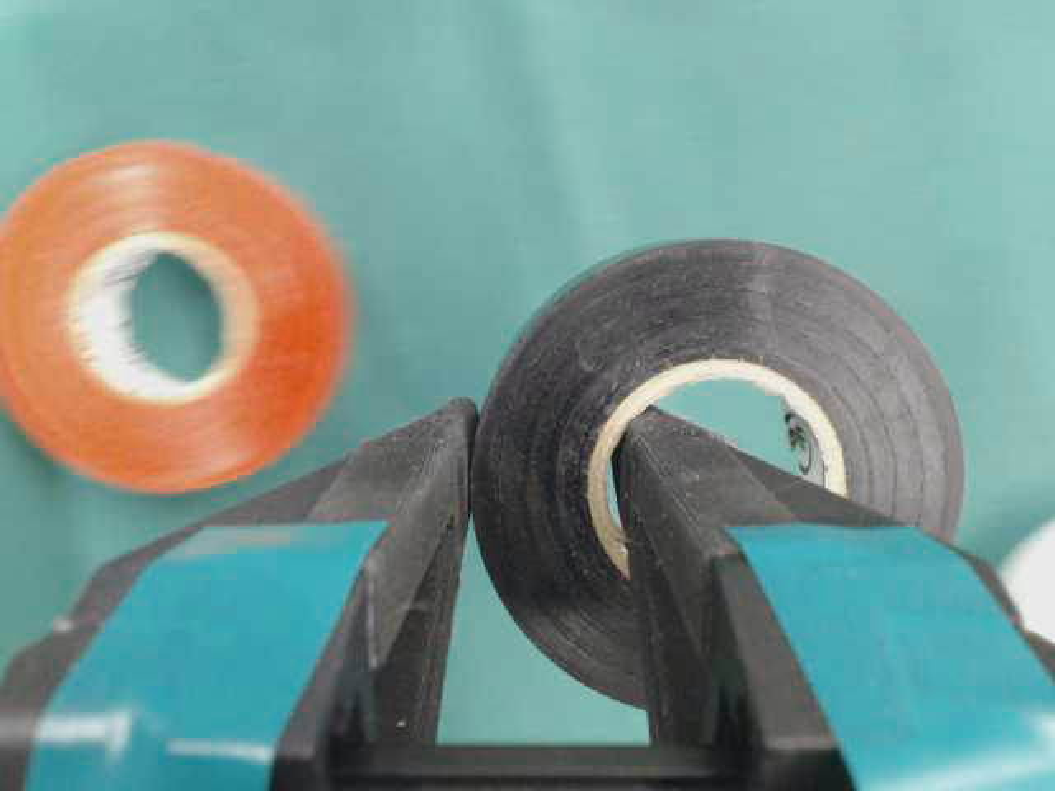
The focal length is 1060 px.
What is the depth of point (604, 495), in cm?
14.8
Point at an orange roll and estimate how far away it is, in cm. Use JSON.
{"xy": [165, 315], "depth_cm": 24.3}
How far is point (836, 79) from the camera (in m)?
0.241
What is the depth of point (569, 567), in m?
0.152
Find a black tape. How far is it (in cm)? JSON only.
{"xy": [745, 304], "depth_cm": 14.7}
